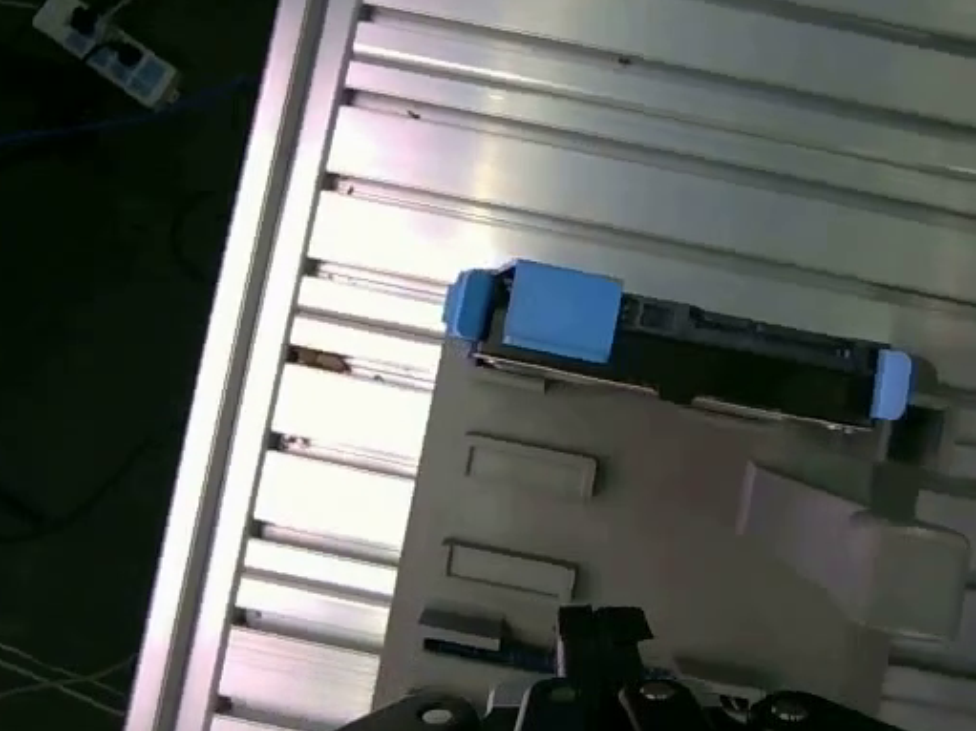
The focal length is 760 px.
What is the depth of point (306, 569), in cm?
33.4
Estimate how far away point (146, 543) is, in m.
1.14
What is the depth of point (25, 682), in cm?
113.2
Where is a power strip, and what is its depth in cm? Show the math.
Location: (151, 81)
Edge pixels: (45, 4), (175, 98)
Apparent size = √((175 - 45)² + (98 - 4)²) = 160 px
Physical size ≈ 23.0 cm
Distance from the camera = focal length · physical size / apparent size = 760 · 23.0 / 160 = 109.2 cm
